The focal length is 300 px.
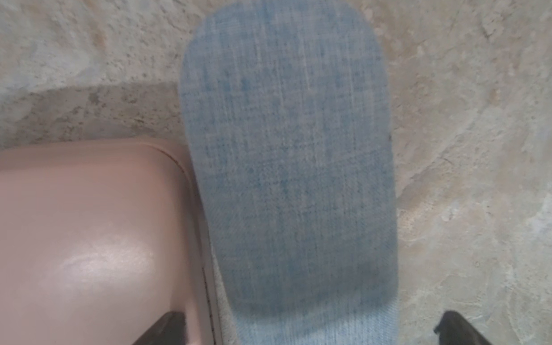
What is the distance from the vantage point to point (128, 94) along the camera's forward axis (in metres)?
0.108

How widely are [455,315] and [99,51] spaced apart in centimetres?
13.6

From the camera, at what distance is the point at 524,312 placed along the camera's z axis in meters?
0.150

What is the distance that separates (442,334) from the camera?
9.1 cm

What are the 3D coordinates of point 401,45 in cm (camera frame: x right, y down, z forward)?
(4.7, -4.4, 10.4)

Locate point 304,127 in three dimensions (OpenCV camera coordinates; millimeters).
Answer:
(8, -12, 80)

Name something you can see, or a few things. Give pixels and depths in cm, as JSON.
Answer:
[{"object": "light blue case", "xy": [287, 146], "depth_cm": 8.1}]

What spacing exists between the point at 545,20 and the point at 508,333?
0.482ft

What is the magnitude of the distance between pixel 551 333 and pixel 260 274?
0.585 feet

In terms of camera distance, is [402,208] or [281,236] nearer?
[281,236]

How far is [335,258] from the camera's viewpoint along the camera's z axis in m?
0.093

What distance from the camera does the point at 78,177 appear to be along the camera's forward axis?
0.288 ft

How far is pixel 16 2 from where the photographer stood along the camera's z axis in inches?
3.90

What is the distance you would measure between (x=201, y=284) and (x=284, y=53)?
75mm

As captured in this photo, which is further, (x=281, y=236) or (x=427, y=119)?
(x=427, y=119)

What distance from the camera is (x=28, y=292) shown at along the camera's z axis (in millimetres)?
99

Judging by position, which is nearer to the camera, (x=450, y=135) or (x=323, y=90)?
(x=323, y=90)

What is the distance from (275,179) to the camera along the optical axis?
8.4 centimetres
